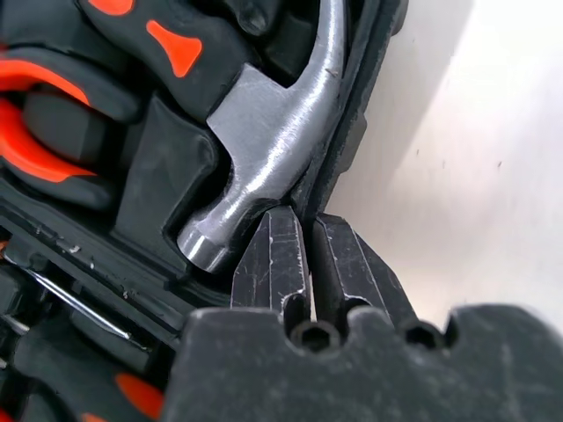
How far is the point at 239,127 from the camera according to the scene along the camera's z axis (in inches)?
4.33

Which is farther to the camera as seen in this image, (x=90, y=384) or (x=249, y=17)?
(x=90, y=384)

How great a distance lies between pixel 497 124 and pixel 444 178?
0.92 inches

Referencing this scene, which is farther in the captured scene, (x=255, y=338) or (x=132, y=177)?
(x=132, y=177)

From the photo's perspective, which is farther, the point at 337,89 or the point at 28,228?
the point at 28,228

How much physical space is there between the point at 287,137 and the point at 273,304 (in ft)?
0.167

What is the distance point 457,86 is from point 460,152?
0.023 metres

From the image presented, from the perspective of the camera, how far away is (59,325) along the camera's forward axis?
0.484ft

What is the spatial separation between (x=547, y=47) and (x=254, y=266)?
117 millimetres

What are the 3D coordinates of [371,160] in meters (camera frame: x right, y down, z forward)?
(0.034, -0.017, 0.128)

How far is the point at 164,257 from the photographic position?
12.2 centimetres

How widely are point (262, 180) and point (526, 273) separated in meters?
0.093

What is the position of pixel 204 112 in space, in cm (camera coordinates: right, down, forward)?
(-2.4, -3.1, 11.3)

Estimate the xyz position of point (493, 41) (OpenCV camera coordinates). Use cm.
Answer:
(7.1, -5.5, 11.6)

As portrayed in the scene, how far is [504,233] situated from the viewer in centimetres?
11.7

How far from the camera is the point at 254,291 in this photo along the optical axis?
0.066 meters

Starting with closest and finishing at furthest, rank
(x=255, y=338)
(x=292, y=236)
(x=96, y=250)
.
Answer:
(x=255, y=338), (x=292, y=236), (x=96, y=250)

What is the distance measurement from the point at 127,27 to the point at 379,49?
0.273 ft

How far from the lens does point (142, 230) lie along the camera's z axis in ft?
0.418

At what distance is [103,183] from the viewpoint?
5.42 inches

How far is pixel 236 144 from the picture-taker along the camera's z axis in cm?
11.0

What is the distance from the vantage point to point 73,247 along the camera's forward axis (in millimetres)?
136

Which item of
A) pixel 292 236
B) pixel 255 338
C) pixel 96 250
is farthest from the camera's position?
pixel 96 250
